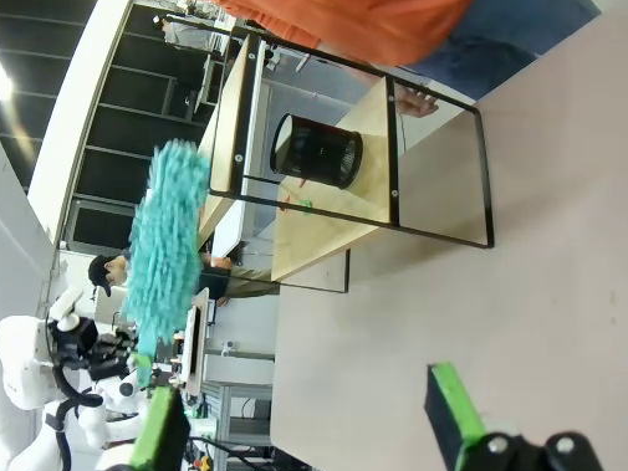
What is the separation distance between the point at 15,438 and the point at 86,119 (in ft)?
13.214

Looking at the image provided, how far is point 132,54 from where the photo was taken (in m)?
5.703

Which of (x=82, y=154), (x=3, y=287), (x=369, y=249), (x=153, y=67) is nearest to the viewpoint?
(x=369, y=249)

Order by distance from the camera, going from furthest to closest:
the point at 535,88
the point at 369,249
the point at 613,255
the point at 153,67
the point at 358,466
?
the point at 153,67, the point at 369,249, the point at 358,466, the point at 535,88, the point at 613,255

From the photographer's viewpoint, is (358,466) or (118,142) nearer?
(358,466)

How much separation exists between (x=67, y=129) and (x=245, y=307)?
142.93 inches

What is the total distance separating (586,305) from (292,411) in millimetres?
802

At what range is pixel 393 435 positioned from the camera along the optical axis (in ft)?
2.137

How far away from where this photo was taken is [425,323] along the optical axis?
64.1 cm

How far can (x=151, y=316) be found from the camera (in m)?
0.617

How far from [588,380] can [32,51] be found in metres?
6.623

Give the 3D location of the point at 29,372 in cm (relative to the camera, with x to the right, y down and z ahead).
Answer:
(-49.9, 24.0, 64.8)

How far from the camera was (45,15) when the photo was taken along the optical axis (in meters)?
4.951

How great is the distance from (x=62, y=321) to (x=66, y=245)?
529.7cm

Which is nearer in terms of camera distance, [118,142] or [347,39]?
[347,39]

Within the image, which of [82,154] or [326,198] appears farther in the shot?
[82,154]

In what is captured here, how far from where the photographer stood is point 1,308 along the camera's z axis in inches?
132.91

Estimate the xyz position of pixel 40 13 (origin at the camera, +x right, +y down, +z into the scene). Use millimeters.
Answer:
(-3817, -3198, 4924)

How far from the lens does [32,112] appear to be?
190.55 inches

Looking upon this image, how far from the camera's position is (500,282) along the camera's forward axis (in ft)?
1.702

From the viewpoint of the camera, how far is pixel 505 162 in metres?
0.541

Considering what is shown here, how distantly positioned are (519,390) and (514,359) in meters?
0.038

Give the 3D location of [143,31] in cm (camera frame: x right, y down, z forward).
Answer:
(-247.5, -303.1, 579.0)
